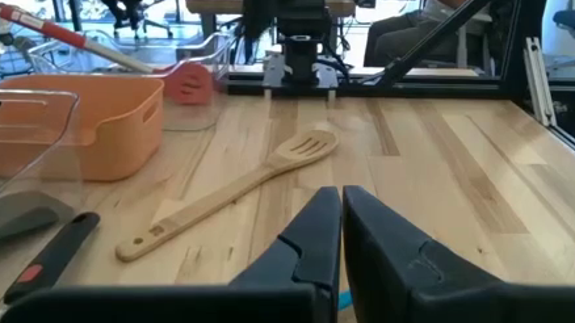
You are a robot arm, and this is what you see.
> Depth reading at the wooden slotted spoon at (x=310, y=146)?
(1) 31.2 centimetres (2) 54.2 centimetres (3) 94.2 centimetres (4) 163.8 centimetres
2
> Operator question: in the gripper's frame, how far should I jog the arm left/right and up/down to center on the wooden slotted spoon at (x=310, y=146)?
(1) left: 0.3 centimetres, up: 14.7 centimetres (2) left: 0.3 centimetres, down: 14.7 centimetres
2
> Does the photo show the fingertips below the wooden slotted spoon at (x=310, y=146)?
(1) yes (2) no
1
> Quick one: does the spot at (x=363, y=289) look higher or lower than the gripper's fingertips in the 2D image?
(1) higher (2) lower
2
